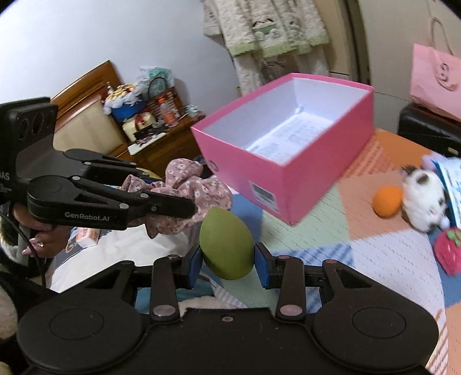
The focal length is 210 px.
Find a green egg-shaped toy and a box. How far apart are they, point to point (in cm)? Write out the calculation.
Green egg-shaped toy: at (226, 240), depth ≈ 13.0 cm
Box: at (281, 143), depth ≈ 42.1 cm
Offset across the image ≈ 17.9 cm
Depth offset = 42.1 - 13.0 = 29.1 cm
Straight-line distance = √(offset across the image² + depth offset²) = √(17.9² + 29.1²) = 34.2 cm
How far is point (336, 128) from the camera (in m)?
0.244
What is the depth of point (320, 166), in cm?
25.8
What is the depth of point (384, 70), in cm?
65.9
